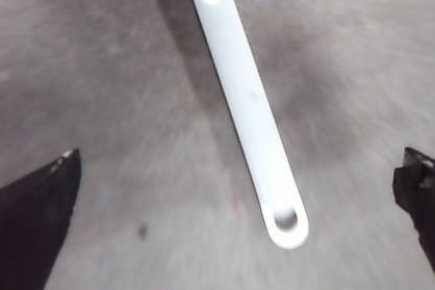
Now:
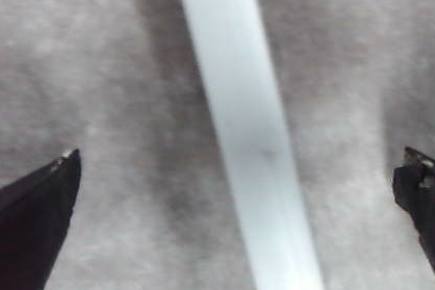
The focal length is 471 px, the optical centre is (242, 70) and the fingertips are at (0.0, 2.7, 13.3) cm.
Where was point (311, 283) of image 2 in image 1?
[286, 175]
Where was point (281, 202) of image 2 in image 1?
[263, 125]
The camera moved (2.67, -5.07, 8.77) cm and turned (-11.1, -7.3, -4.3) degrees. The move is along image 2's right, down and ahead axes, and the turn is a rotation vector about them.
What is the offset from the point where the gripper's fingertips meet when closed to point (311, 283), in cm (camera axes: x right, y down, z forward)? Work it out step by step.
Match in image 1: (286, 175)
Lens distortion: small
Corrected for the turn = (286, 175) rotated by (11.1, 7.3, 4.3) degrees = (341, 88)
Disparity in y = 88 - 283 = -195 px
Pixels from centre = 88 - 70 = 18 px
Depth = (focal length * move down - pixels from centre * move ahead) / disparity = (471 * (-5.07) - 18 * 8.77) / (-195) = (-2387.97 - 157.86) / (-195) = -2545.83 / (-195) = 13.1 cm
Right of the camera = (x - centre x) * depth / focal length = (311 - 242) * 13.1 / 471 = 1.9 cm
Down from the camera = (y - centre y) * depth / focal length = (283 - 70) * 13.1 / 471 = 5.9 cm
Offset = (right, down, depth) - fingertips = (1.9, 5.9, 13.1) - (0.0, 2.7, 13.3) = (1.9, 3.2, -0.2) cm
If I closed now, would that point be between the fingertips? no
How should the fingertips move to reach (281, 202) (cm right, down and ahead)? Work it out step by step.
Match in image 1: (263, 125)
Lens distortion: small
Corrected for the turn = (263, 125) rotated by (11.1, 7.3, 4.3) degrees = (323, 37)
Disparity in y = 37 - 202 = -165 px
Pixels from centre = 37 - 70 = -33 px
Depth = (focal length * move down - pixels from centre * move ahead) / disparity = (471 * (-5.07) - (-33) * 8.77) / (-165) = (-2387.97 - (-289.41)) / (-165) = -2098.56 / (-165) = 12.7 cm
Right of the camera = (x - centre x) * depth / focal length = (281 - 242) * 12.7 / 471 = 1.1 cm
Down from the camera = (y - centre y) * depth / focal length = (202 - 70) * 12.7 / 471 = 3.6 cm
Offset = (right, down, depth) - fingertips = (1.1, 3.6, 12.7) - (0.0, 2.7, 13.3) = (1.1, 0.9, -0.6) cm
If I closed now, would that point be between the fingertips? yes
